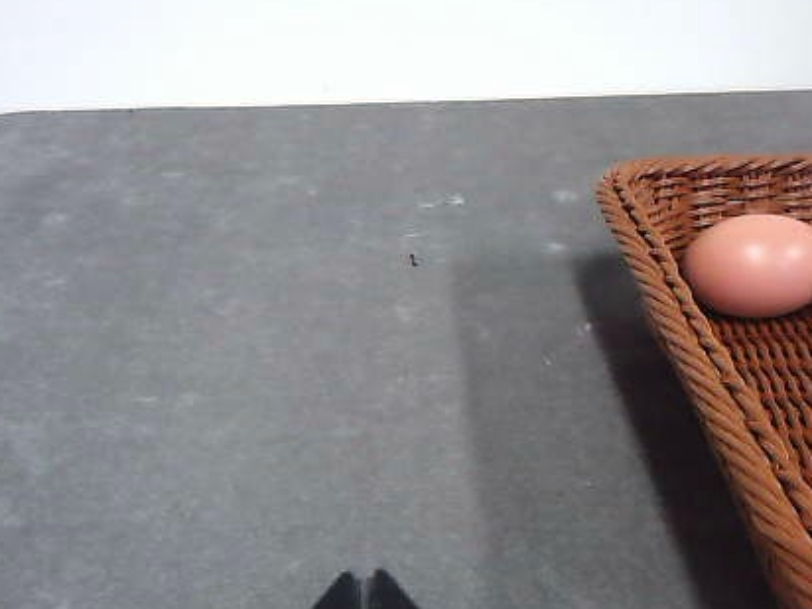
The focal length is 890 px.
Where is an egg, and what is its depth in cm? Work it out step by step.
Pixel: (759, 263)
Edge pixels: (757, 213), (757, 316)
Apparent size = 316 − 213 = 103 px
True size ≈ 4.3 cm
Distance from the camera = focal length × true size / apparent size = 890 × 4.3 / 103 = 37.2 cm
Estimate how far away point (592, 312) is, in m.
0.417
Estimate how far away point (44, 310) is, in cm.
43.3
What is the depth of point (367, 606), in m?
0.114
